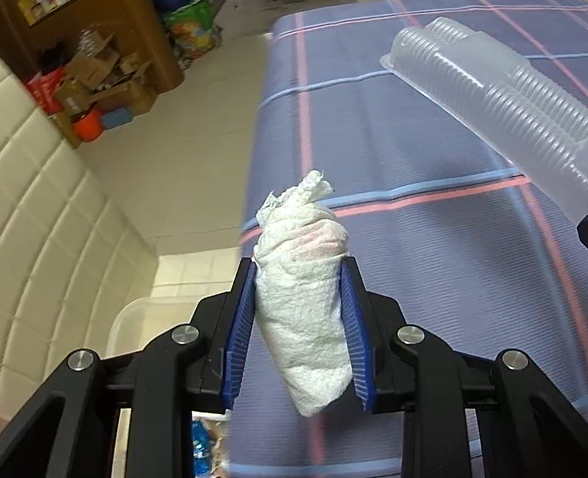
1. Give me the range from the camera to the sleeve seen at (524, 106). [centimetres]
11.2 centimetres.
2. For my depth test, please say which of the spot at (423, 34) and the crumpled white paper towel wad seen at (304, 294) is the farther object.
The spot at (423, 34).
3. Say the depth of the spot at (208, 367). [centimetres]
7.6 centimetres.
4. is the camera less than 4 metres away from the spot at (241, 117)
Yes.
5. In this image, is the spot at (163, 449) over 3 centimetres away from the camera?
Yes.
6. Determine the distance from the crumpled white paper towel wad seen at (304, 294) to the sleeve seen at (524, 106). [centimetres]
11.4 centimetres.
